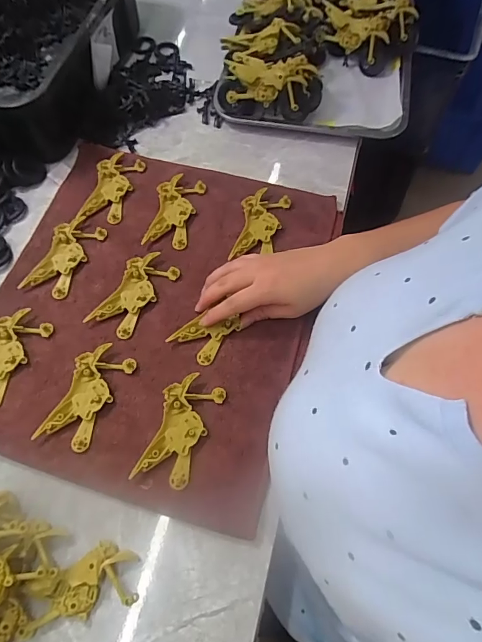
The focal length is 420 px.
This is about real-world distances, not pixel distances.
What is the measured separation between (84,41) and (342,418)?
0.549 metres

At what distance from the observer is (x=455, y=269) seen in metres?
0.270

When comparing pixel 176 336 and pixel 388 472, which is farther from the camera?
pixel 176 336

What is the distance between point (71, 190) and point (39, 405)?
27.5 cm

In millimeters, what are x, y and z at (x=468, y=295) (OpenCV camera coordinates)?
(135, -15, 249)

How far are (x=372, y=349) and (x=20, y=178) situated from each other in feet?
1.600

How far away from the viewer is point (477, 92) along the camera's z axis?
161.2cm

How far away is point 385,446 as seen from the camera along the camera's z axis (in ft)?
0.773

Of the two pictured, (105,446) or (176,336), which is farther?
(176,336)

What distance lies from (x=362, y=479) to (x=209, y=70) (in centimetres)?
64.9

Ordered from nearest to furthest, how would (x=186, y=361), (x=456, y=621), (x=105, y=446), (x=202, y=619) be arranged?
(x=456, y=621)
(x=202, y=619)
(x=105, y=446)
(x=186, y=361)

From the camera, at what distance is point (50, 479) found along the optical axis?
1.259 ft

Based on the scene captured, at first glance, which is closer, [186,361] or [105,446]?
[105,446]

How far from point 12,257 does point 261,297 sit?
30.7cm

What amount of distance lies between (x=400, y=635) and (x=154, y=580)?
0.705 ft

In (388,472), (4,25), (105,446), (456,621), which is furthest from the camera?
(4,25)

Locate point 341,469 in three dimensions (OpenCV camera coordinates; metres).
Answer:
(0.062, 0.092, 0.258)

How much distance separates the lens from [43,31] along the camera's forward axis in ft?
2.214

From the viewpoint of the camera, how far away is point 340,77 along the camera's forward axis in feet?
2.048

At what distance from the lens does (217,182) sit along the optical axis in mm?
532

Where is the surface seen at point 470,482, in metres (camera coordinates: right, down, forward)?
(0.105, 0.074, 0.192)

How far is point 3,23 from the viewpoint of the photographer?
65.9cm

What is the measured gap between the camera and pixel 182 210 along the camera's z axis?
0.501 meters
